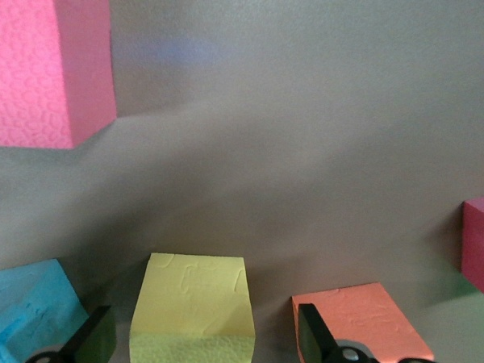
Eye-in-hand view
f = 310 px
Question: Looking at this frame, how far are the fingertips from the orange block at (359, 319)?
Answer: About 97 millimetres

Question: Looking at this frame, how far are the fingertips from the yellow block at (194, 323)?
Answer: About 12 millimetres

